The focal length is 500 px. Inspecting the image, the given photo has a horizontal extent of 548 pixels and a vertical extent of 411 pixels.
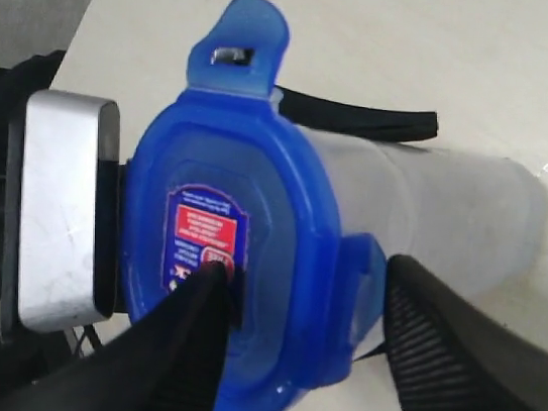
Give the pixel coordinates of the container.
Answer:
[441, 210]

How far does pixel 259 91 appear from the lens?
0.359ft

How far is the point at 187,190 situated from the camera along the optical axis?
4.94 inches

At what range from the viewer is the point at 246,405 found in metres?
0.115

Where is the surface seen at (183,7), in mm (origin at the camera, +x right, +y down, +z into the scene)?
(-79, -173, 430)

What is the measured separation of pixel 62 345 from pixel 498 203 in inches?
15.79

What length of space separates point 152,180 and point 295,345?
0.060 m

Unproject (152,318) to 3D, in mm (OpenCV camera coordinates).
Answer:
(-21, 19, 88)

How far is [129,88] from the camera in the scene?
46.8cm

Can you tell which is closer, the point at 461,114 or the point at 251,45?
the point at 251,45

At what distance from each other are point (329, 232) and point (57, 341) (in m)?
0.430

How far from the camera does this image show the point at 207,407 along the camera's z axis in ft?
0.351

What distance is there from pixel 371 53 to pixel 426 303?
0.241m

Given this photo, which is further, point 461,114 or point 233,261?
point 461,114

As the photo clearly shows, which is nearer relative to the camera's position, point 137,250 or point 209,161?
point 209,161

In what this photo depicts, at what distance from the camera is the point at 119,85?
478 mm

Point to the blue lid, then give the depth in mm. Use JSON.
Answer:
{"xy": [281, 210], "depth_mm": 105}

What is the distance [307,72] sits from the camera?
0.334 meters

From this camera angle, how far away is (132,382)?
67mm
